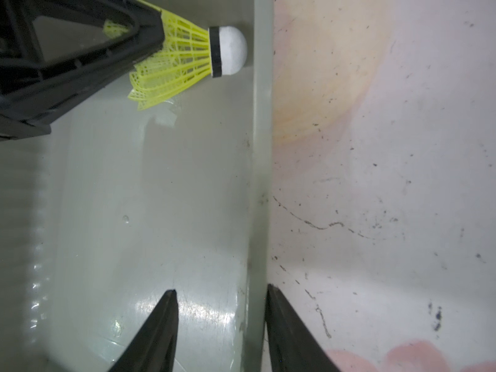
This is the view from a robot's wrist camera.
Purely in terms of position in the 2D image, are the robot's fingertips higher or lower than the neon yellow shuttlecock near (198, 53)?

Lower.

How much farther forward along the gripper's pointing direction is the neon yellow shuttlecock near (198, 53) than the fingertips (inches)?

3.6 in.

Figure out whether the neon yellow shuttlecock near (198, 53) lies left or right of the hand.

Left.

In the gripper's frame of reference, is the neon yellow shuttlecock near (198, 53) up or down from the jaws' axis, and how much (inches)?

Up by 3.8 in.

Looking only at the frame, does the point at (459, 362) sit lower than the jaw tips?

Yes.

